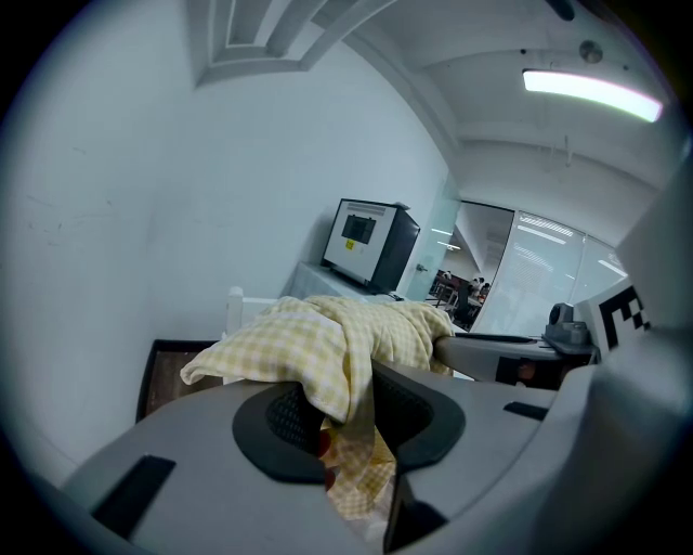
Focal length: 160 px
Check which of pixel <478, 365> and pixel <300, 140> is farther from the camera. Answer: Pixel <300, 140> sits farther back.
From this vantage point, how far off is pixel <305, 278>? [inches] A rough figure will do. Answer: Approximately 40 inches.
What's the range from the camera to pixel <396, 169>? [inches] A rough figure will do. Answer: Approximately 51 inches.
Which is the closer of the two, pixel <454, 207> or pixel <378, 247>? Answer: Pixel <378, 247> is nearer the lens.
